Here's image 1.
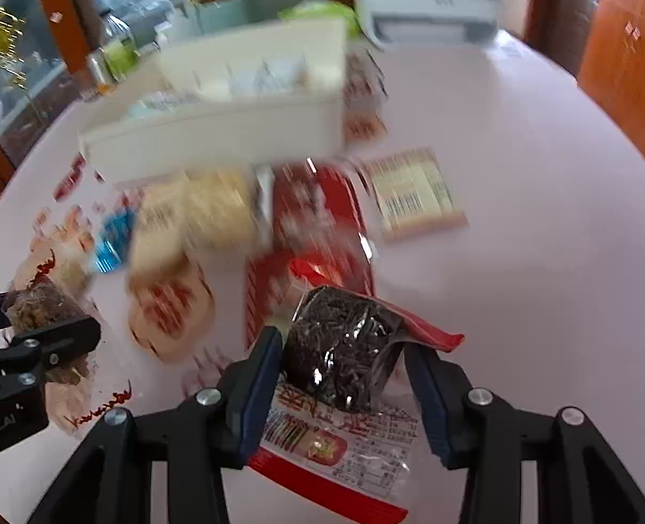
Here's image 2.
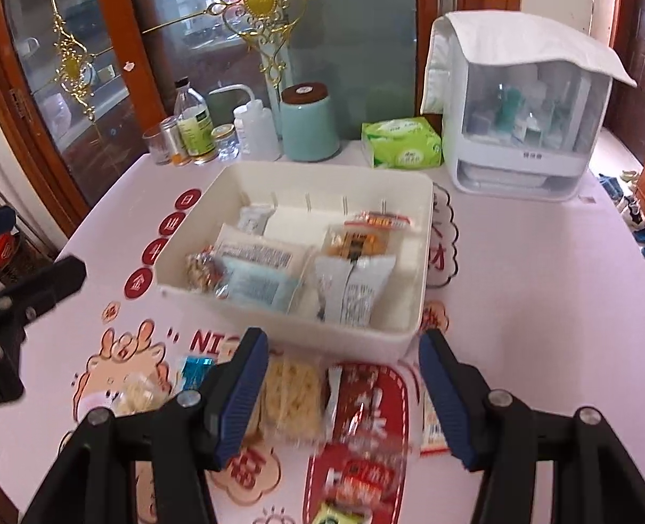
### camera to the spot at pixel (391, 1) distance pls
44.9 centimeters

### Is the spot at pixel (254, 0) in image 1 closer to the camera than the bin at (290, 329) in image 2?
no

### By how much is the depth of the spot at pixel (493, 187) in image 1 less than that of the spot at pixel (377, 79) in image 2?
31.0 centimeters

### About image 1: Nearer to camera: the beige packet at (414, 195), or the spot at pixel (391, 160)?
the beige packet at (414, 195)

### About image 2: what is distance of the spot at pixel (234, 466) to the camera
29.0 centimeters

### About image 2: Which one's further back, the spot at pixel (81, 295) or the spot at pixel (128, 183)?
the spot at pixel (128, 183)

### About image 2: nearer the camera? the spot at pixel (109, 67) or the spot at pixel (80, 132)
the spot at pixel (80, 132)

